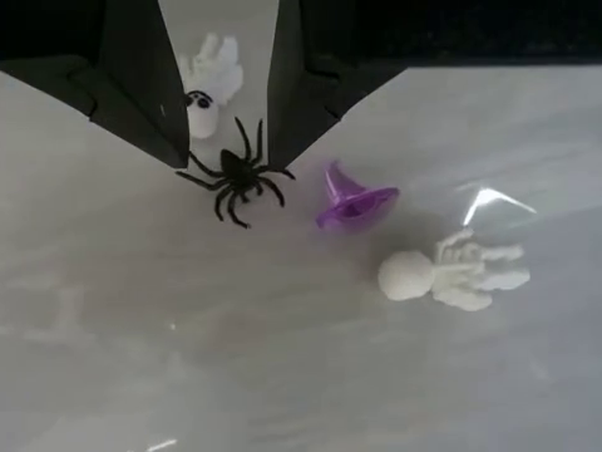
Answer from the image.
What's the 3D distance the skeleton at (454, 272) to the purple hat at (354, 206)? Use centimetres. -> Around 3.2 centimeters.
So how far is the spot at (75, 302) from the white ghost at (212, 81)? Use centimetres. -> Around 7.7 centimeters.
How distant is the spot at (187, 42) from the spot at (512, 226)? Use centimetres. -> Around 12.2 centimeters.
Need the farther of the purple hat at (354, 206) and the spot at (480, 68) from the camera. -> The spot at (480, 68).
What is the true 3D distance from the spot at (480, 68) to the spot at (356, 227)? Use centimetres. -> Around 7.6 centimeters.
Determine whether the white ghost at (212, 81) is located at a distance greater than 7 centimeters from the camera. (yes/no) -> Yes.
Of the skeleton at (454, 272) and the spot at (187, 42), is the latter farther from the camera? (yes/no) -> Yes.
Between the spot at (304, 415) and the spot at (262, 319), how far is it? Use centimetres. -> Around 2.6 centimeters.
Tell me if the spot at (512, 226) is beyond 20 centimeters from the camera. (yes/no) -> No.
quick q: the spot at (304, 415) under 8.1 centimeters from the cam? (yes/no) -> No.
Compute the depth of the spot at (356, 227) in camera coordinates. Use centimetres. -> Around 12.0 centimeters.
